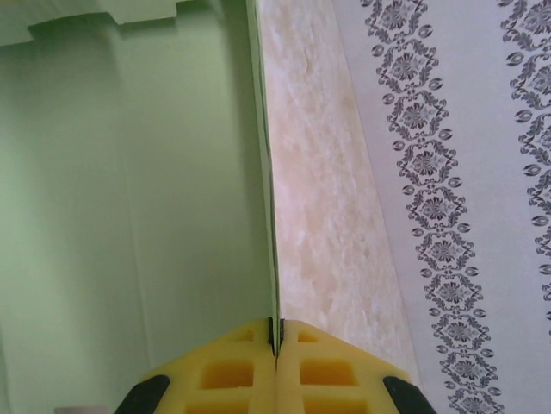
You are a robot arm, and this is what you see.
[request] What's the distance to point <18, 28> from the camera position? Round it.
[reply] 5 inches
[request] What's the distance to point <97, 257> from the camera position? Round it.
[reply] 6 inches
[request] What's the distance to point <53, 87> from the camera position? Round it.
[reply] 6 inches
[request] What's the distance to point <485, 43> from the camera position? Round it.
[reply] 14 inches
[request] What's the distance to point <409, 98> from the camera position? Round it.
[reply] 16 inches
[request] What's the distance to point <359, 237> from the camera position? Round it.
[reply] 16 inches
